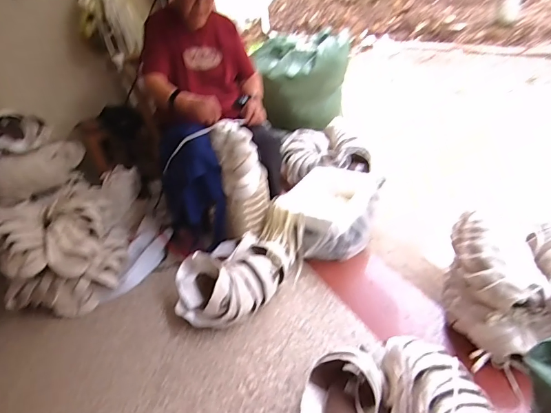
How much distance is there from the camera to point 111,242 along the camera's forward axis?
1.446 metres

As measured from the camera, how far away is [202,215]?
133.6cm

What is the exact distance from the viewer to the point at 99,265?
1.294m

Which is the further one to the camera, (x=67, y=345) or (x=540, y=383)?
(x=67, y=345)

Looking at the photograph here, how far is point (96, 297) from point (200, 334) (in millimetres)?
412

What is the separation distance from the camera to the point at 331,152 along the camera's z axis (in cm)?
181.3

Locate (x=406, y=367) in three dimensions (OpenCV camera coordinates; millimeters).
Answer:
(274, 340, 851)

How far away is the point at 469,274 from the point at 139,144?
131.4 cm

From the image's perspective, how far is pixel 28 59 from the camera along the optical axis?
191.3cm

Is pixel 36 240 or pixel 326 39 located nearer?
pixel 36 240

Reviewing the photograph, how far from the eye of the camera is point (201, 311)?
111.6cm

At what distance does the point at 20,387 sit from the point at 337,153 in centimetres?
145.6

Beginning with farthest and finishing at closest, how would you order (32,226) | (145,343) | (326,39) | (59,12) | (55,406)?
(326,39) → (59,12) → (32,226) → (145,343) → (55,406)

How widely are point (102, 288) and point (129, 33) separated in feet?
3.574

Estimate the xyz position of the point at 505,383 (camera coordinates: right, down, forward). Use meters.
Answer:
(0.528, 0.407, 0.946)

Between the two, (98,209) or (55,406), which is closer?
(55,406)

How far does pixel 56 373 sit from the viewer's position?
1.064 metres

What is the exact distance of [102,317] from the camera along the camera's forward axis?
1.244 m

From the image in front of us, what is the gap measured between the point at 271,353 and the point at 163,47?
42.34 inches

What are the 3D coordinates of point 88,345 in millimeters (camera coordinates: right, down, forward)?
(-569, 424, 1145)

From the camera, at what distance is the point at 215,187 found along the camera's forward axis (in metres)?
1.315

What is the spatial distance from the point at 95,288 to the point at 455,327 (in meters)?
1.100

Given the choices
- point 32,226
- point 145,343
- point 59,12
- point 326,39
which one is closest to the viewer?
point 145,343
